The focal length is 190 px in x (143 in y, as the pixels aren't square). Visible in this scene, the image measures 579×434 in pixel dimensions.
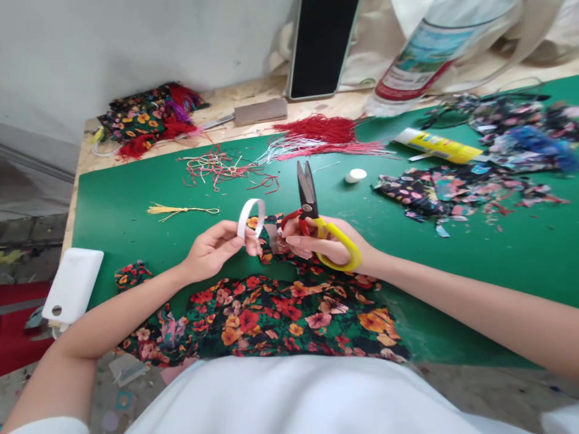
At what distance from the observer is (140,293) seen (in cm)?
20.5

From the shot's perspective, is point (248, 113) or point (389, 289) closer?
point (389, 289)

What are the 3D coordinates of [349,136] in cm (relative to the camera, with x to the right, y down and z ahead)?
(8.4, -16.5, 35.7)

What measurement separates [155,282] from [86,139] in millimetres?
472

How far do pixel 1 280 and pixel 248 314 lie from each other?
6.737ft

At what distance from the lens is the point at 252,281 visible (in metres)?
0.270

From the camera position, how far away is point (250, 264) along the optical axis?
0.936 ft

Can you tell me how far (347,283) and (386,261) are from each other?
0.063 m

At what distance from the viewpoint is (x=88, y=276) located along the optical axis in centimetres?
22.0

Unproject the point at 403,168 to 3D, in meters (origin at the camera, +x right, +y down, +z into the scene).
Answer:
(0.149, -0.093, 0.359)

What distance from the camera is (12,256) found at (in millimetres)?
796

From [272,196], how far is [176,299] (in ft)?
0.859

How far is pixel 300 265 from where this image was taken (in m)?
0.289

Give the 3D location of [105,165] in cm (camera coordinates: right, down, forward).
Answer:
(-38.1, -15.3, 30.4)

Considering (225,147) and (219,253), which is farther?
(225,147)

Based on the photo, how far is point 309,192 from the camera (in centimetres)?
20.1

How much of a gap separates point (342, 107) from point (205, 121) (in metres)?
0.244

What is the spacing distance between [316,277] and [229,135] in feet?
1.136

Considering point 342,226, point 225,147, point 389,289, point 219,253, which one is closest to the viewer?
point 219,253

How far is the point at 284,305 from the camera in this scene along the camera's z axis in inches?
10.55

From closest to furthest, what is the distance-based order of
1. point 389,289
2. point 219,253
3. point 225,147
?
point 219,253, point 389,289, point 225,147

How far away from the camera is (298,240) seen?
0.758 ft
